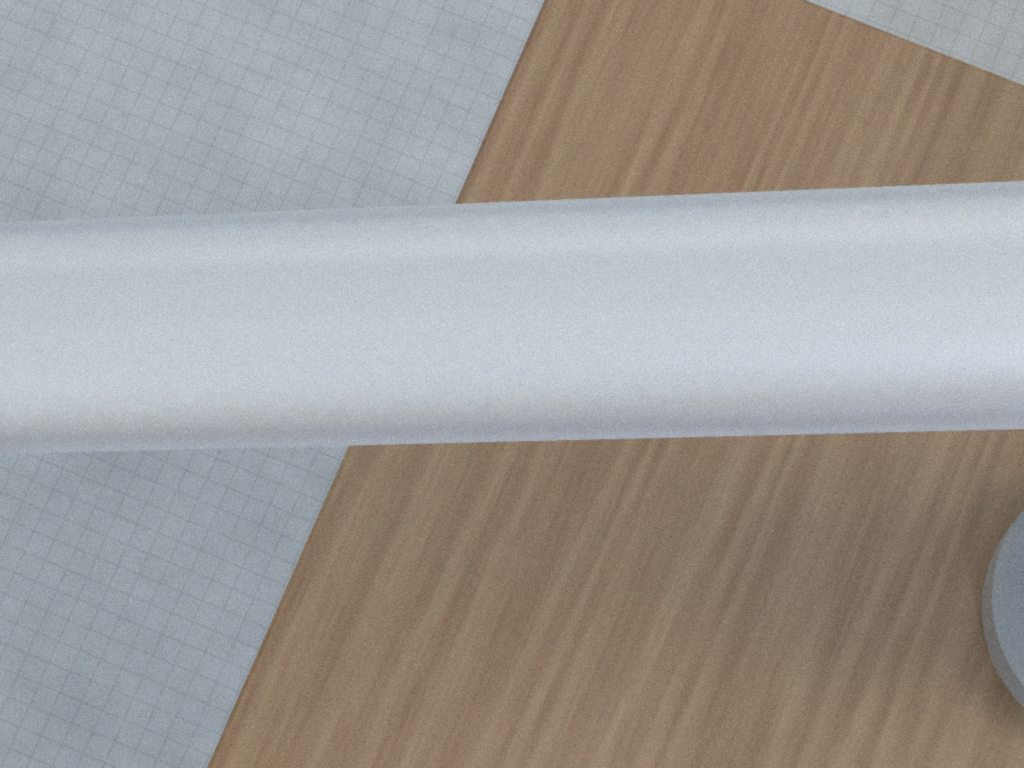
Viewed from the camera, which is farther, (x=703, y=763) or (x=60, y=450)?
(x=703, y=763)

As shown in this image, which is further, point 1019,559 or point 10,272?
point 1019,559

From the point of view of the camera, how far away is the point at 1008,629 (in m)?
1.269

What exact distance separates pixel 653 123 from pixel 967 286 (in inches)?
22.02

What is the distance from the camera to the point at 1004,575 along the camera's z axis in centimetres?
127.4

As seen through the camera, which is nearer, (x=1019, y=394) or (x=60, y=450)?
(x=1019, y=394)

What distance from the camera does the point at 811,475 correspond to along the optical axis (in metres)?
1.319

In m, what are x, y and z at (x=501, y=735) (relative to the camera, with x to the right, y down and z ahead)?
(-0.004, 0.146, 1.292)

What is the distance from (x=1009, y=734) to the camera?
1293 millimetres

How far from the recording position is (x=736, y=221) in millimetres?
829

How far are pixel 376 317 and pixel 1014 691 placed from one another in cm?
53.1

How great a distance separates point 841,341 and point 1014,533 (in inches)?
19.14

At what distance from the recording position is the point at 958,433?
1324 mm

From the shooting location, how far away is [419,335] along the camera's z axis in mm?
836

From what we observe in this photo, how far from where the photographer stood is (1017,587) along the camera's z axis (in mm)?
1273

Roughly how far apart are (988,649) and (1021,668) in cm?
3.3

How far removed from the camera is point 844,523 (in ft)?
4.312

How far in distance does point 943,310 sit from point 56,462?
4.849ft

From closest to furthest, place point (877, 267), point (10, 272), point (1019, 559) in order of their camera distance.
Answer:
point (877, 267)
point (10, 272)
point (1019, 559)

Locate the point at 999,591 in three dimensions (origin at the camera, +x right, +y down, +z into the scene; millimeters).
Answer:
(200, 85, 1274)

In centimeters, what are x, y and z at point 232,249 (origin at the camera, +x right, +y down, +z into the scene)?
(-7.7, -3.7, 85.6)

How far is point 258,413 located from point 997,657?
0.518m

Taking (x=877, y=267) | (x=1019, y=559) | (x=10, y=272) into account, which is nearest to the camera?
(x=877, y=267)
